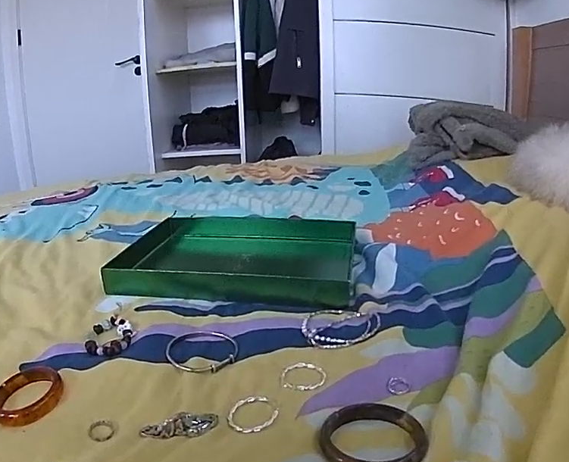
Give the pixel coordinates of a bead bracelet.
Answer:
[112,335]

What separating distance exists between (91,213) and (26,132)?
2.064 metres

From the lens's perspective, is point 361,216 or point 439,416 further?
point 361,216

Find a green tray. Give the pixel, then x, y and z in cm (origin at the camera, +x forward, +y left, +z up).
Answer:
(118, 278), at (54.1, 20.2, -5.3)

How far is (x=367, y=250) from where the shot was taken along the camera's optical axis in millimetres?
612

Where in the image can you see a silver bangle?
(201, 352)

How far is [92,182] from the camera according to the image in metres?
1.350

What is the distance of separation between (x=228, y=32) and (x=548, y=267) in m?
2.208

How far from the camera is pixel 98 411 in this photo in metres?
0.345

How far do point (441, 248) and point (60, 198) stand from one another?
0.998 m

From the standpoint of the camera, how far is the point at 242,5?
1.790 m

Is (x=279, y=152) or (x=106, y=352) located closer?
(x=106, y=352)

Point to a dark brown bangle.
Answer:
(372, 441)

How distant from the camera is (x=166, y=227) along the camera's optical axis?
733 mm

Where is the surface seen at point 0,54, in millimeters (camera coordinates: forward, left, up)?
(2352, 1693, 1202)

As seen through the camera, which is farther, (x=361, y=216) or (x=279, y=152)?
(x=279, y=152)

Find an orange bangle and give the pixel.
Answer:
[27,398]

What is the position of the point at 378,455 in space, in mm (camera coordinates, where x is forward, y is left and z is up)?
(282, -65, -148)

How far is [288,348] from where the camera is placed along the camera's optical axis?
43.3 centimetres

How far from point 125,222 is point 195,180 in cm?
35.9

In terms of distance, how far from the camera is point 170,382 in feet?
1.260

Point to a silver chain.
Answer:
(180,426)

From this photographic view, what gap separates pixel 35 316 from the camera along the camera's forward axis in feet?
1.651
